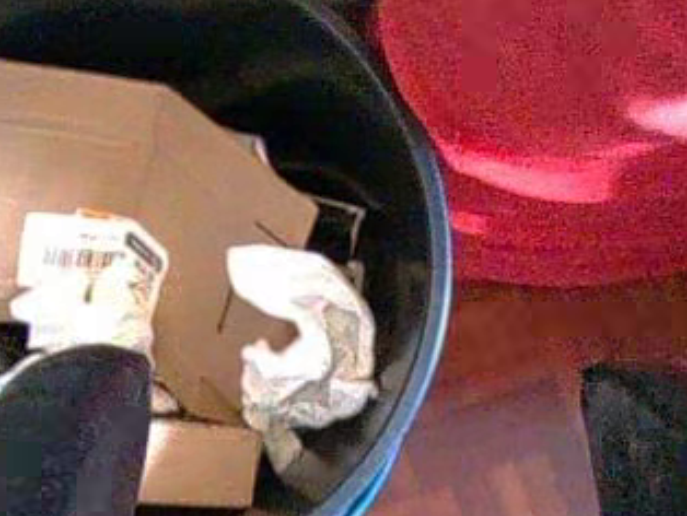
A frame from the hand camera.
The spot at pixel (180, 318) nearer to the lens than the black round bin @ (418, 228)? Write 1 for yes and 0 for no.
0
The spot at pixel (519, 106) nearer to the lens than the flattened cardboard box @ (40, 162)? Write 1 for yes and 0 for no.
1
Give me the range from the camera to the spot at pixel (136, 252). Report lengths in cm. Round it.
approximately 49 cm
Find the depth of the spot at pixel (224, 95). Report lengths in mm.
approximately 480 mm
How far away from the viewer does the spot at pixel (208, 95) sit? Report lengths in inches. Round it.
approximately 19 in
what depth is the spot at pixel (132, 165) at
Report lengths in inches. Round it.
approximately 19 in
